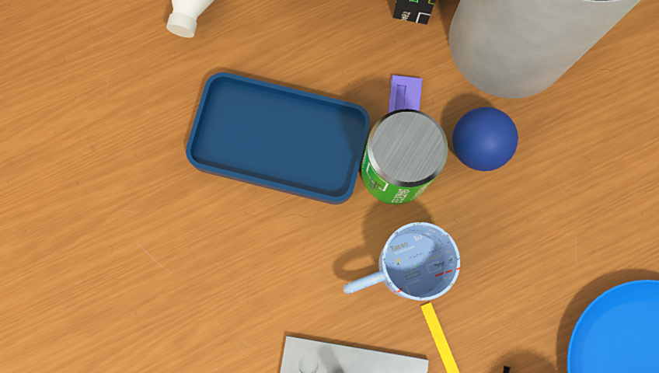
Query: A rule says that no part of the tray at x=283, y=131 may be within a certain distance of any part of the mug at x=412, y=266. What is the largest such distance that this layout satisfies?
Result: 0.061 m.
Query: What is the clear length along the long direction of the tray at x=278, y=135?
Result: 0.172 m.
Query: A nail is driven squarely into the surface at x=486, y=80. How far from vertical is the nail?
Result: 90 degrees.
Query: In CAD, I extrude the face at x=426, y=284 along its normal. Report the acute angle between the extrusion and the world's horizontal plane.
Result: 90 degrees.
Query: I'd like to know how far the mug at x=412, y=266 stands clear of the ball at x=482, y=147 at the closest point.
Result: 0.079 m.
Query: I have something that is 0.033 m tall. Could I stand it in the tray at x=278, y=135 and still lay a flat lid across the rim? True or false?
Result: False.
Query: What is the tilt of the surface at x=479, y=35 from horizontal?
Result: 90 degrees.
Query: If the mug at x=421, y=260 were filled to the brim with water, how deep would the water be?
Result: 0.057 m.
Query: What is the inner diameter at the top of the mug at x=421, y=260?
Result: 0.069 m.
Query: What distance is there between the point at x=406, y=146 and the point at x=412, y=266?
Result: 0.145 m.
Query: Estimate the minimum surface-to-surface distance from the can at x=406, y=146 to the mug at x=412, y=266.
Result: 0.028 m.
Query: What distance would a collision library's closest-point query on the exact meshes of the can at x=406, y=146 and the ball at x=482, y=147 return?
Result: 0.024 m.
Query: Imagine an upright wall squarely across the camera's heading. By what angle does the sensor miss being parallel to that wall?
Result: 79 degrees.
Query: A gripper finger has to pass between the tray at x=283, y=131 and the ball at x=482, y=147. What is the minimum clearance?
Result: 0.087 m.
